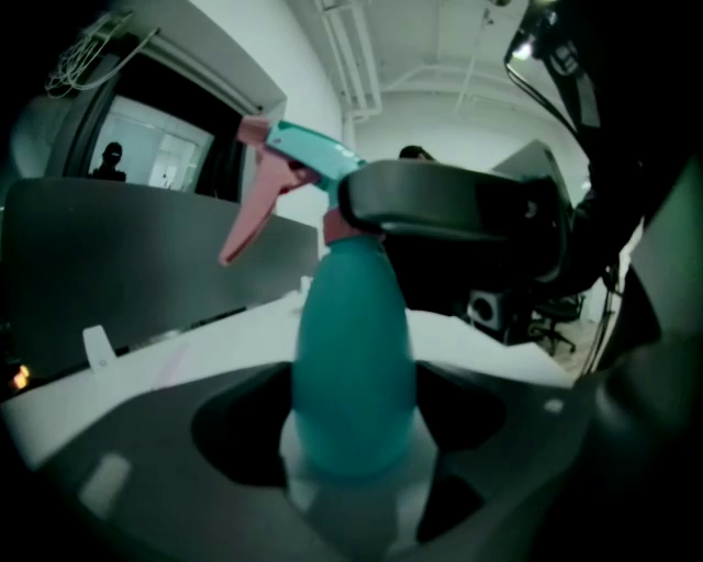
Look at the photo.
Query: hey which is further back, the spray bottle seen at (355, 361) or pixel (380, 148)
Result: pixel (380, 148)
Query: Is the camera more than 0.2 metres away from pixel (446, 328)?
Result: yes
